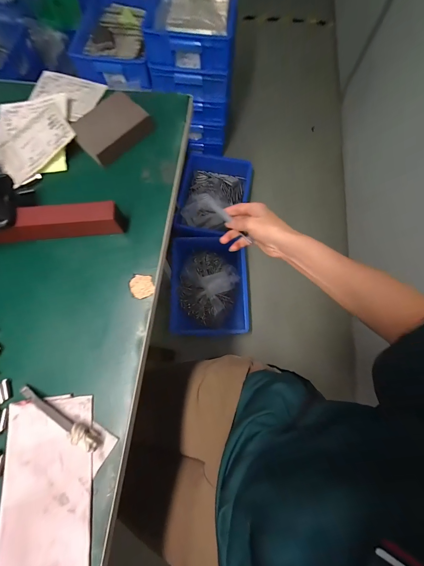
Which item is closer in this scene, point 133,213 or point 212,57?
point 133,213

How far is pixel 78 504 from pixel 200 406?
216 mm

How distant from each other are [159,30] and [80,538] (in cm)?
124.2

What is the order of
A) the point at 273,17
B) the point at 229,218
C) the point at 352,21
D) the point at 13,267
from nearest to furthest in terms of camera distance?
the point at 13,267 < the point at 229,218 < the point at 352,21 < the point at 273,17

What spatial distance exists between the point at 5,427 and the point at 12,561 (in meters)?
0.117

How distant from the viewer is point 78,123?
13.72 inches

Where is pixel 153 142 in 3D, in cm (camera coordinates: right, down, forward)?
(-8.6, -20.5, 34.9)

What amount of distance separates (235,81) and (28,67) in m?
1.065

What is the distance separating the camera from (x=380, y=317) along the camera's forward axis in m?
0.305

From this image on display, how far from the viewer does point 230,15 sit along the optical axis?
2.759 ft

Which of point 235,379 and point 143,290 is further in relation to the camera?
point 235,379

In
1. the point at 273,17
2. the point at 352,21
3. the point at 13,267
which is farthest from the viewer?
the point at 273,17

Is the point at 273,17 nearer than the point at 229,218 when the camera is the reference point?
No

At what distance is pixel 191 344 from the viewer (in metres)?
1.008

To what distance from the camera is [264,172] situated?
1620 mm

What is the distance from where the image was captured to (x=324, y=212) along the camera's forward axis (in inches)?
57.32

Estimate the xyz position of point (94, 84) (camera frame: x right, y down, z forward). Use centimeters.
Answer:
(-18.8, -31.6, 38.1)

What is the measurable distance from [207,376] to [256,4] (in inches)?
93.18

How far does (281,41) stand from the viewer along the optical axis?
1658 millimetres

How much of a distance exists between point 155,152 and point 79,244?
0.559 ft

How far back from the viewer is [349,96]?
1261mm

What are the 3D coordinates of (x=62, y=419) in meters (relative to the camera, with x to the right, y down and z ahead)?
(-0.157, 0.143, 0.250)

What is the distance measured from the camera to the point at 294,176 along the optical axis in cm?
151.8
